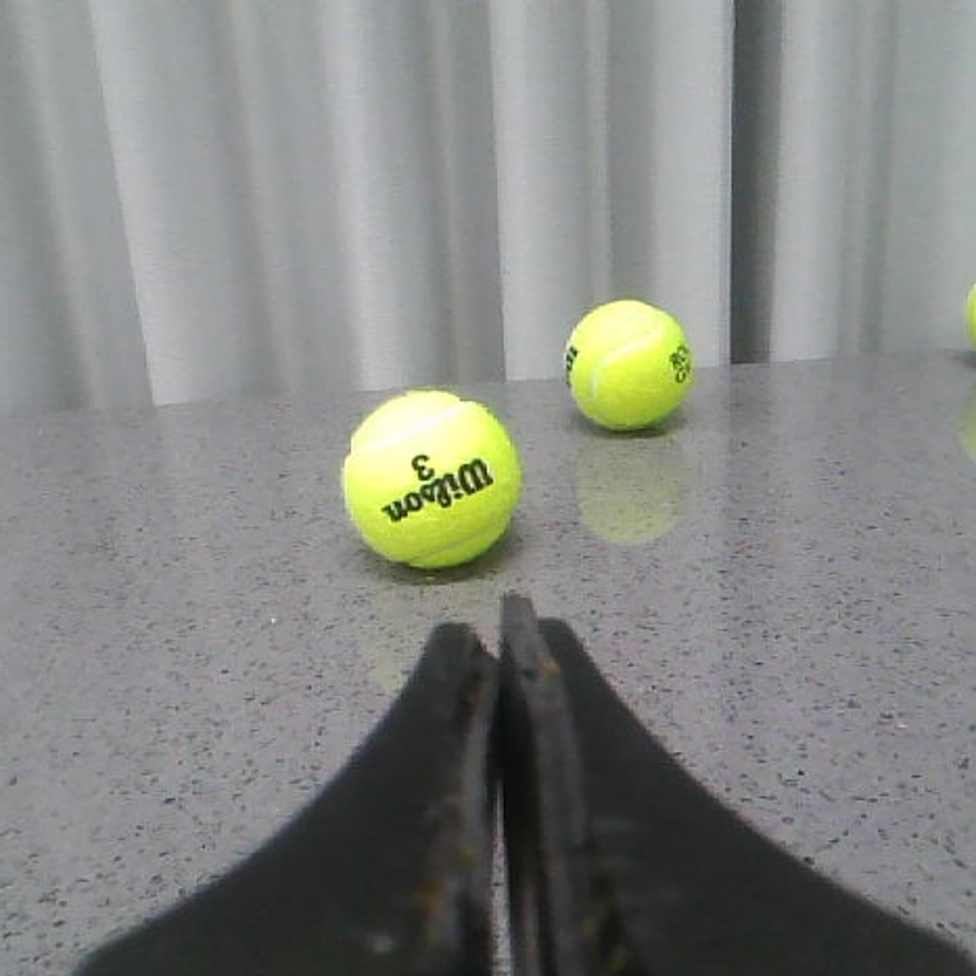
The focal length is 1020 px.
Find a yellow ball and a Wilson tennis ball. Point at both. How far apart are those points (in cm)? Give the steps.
Yellow ball: at (431, 479), depth ~ 36.8 cm
Wilson tennis ball: at (625, 360), depth ~ 51.9 cm
Offset across the image ~ 10.6 cm
Depth offset = 51.9 - 36.8 = 15.1 cm
Straight-line distance = sqrt(offset across the image**2 + depth offset**2) = sqrt(10.6**2 + 15.1**2) = 18.4 cm
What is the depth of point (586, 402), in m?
0.540
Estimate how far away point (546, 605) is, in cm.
36.4
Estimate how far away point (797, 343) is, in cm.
67.6
